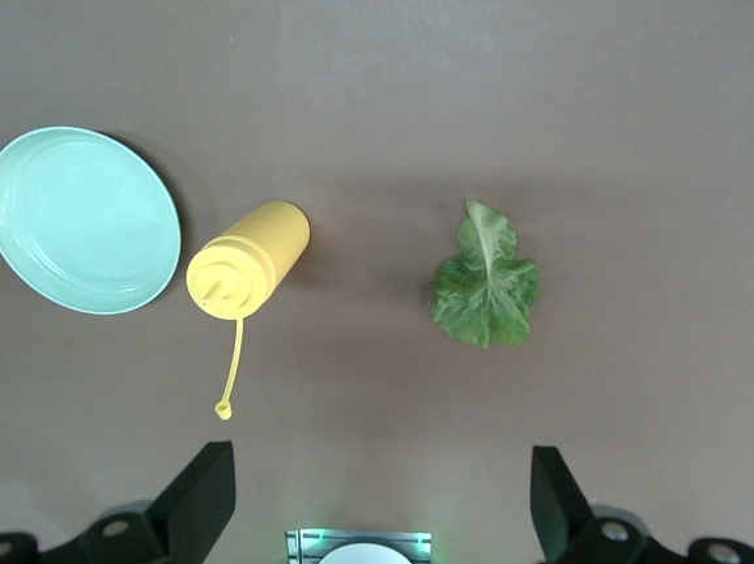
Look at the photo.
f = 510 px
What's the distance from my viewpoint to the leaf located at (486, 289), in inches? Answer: About 21.3 inches from the camera.
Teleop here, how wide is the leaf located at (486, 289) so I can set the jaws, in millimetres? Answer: It measures about 109 millimetres.
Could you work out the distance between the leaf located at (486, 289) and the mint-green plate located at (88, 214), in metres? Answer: My estimate is 0.433 metres.
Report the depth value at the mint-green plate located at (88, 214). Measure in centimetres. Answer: The mint-green plate located at (88, 214) sits about 53.6 centimetres away.
